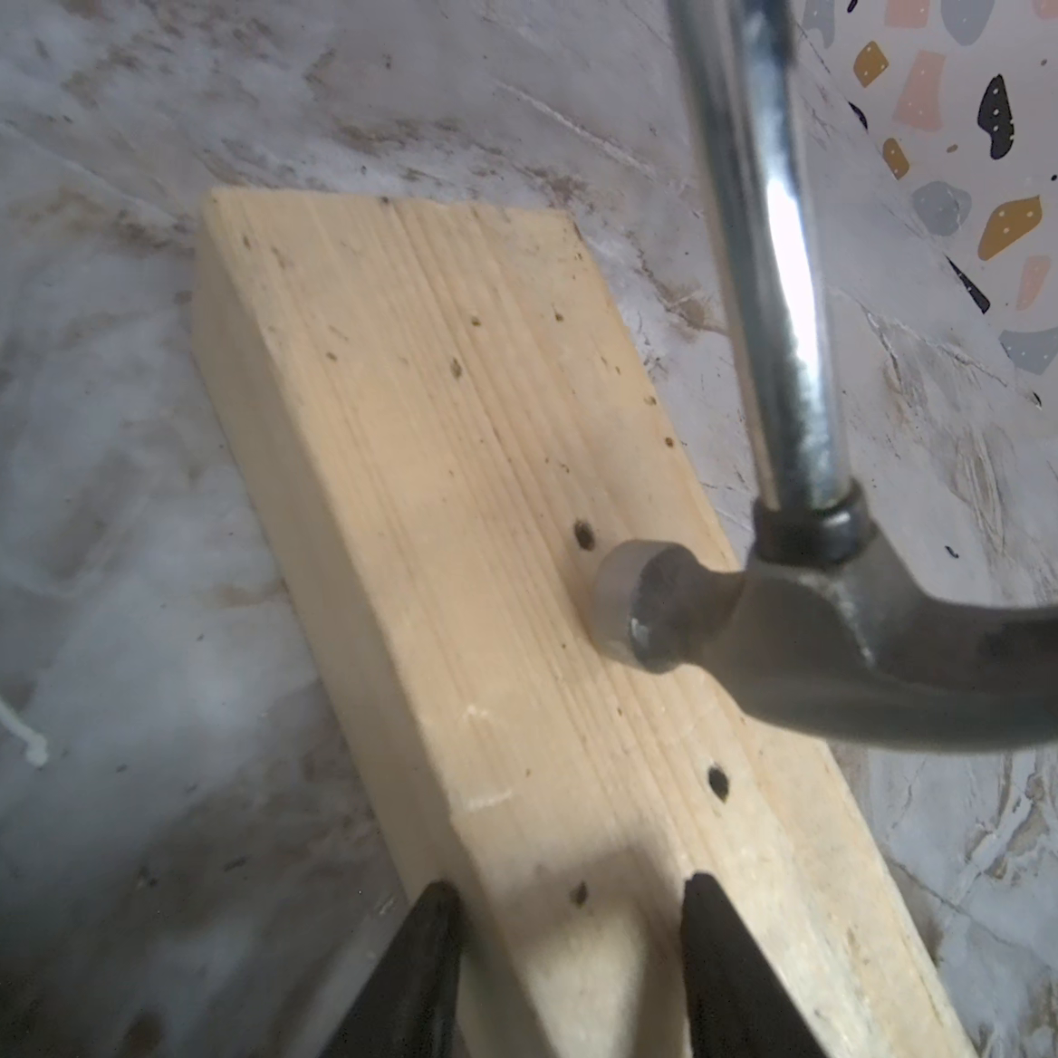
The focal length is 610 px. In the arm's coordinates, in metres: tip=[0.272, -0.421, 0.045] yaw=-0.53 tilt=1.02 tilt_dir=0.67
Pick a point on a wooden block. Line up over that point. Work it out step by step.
Wooden block: at (444, 417)
Spot straight below the gripper: (570, 910)
Offset right in the image ≈ -0.029 m
Offset up in the image ≈ 0.073 m
Image right, in the arm's axes = (cos(yaw), sin(yaw)) = (cos(-0.53), sin(-0.53)) = (0.863, -0.506)
Image up, in the arm's axes = (-sin(yaw), cos(yaw)) = (0.506, 0.863)
Move = offset right × image right + offset up × image up = -0.029 × (0.863, -0.506) + 0.073 × (0.506, 0.863) = (0.012, 0.078) m
New position = tip + move = (0.272, -0.421) + (0.012, 0.078) = (0.284, -0.343) m
Length of the move = √(0.012² + 0.078²) = 0.079 m
Lined up before moving (within 0.02 m)? 0.079 ≥ 0.02, so no
